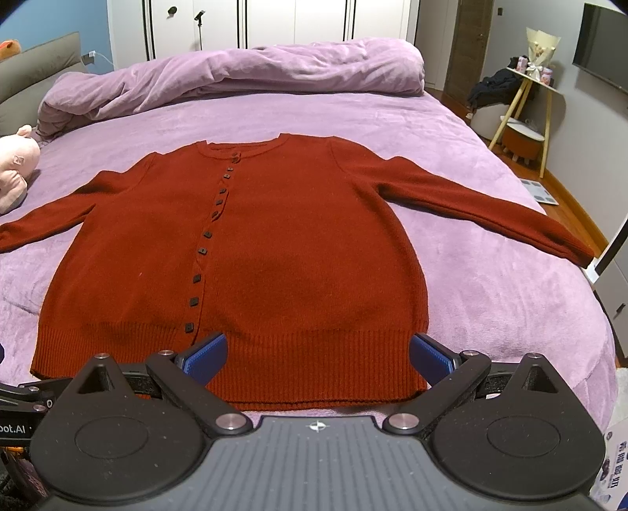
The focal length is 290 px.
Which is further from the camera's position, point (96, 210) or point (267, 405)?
point (96, 210)

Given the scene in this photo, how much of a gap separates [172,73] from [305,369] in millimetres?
1050

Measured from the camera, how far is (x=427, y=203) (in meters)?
0.376

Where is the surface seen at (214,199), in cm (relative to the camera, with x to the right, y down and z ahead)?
(-14.7, -9.7, 39.0)

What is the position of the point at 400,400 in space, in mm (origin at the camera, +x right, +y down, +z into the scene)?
(68, 110, 219)

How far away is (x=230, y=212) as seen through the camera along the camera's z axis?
1.220 feet

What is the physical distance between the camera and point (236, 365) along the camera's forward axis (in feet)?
0.781

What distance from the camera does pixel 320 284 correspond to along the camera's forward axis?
28.6 centimetres

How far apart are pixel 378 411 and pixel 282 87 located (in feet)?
3.110

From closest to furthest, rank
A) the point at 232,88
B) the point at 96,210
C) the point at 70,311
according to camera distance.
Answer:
the point at 70,311 → the point at 96,210 → the point at 232,88

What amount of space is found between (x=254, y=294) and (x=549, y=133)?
2.284 meters

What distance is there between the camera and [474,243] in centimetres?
33.0

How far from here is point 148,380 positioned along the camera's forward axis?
7.7 centimetres

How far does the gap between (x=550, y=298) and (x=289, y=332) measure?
30.9cm

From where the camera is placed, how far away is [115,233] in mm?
336

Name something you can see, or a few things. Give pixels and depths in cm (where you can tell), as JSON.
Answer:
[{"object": "bunched purple duvet", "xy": [235, 74], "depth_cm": 78.1}, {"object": "small side table", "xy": [536, 80]}]

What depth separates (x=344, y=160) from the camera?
472 mm

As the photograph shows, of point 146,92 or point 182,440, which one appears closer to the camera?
point 182,440
